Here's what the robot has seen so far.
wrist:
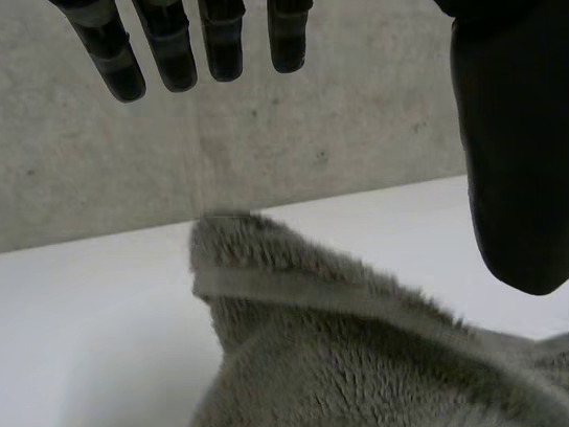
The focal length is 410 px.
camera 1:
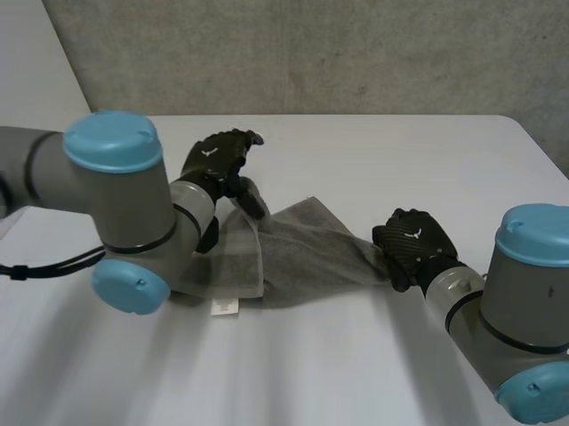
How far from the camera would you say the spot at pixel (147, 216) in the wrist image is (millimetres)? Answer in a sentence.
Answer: The distance between the lens and the spot at pixel (147, 216) in the wrist image is 609 mm.
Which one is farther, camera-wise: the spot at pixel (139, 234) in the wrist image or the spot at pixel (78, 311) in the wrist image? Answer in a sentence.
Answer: Measured from the camera, the farther of the spot at pixel (139, 234) in the wrist image and the spot at pixel (78, 311) in the wrist image is the spot at pixel (139, 234) in the wrist image.
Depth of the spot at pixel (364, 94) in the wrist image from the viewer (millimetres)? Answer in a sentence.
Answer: As far as I can tell, the spot at pixel (364, 94) in the wrist image is 696 mm from the camera.
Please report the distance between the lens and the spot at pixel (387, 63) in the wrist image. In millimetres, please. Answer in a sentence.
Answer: The camera is separated from the spot at pixel (387, 63) in the wrist image by 697 mm.
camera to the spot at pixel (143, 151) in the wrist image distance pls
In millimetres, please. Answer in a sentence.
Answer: Along the camera's viewing axis, the spot at pixel (143, 151) in the wrist image is 586 mm out.
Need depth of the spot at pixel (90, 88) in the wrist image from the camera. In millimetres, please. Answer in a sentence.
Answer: The spot at pixel (90, 88) in the wrist image sits 543 mm from the camera.
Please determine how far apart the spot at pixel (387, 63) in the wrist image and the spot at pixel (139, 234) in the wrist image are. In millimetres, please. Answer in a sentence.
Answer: The distance separating the spot at pixel (387, 63) in the wrist image and the spot at pixel (139, 234) in the wrist image is roughly 492 mm.
